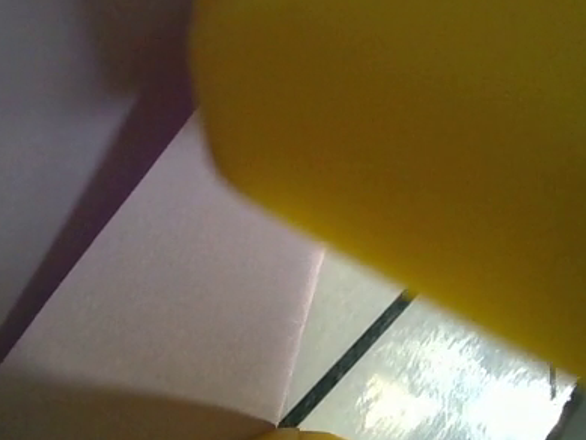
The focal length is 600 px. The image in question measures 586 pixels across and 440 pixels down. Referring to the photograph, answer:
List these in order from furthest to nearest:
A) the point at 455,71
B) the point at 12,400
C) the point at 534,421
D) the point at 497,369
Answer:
the point at 534,421 > the point at 497,369 > the point at 12,400 > the point at 455,71

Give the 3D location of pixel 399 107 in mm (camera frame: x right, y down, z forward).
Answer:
(7, -7, 38)

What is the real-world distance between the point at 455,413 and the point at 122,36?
0.114 meters

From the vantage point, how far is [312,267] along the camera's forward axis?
9.0 centimetres

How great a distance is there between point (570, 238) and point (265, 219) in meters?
0.051

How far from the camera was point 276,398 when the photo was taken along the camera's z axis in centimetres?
8.9

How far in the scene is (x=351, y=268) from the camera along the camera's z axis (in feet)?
0.323

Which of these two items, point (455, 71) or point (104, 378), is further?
point (104, 378)

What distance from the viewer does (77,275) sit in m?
0.063

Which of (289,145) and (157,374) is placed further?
(157,374)

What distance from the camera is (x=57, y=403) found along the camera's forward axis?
6.4 centimetres

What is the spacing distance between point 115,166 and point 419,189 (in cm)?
3.7

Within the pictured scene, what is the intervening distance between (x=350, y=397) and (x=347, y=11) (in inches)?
3.21

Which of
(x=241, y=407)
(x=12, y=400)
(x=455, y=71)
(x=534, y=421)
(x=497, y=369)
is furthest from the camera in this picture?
(x=534, y=421)

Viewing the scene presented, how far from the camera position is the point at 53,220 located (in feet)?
0.198

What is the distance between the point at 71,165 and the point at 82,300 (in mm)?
15

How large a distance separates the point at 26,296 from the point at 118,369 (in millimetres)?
15

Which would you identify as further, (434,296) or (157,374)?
(157,374)

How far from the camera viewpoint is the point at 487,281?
39mm

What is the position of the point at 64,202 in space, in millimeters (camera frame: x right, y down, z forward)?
(-23, -2, 61)

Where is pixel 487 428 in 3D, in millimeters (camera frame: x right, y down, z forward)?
(51, 55, 155)

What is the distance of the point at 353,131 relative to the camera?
0.134ft

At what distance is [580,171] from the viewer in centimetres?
3.3
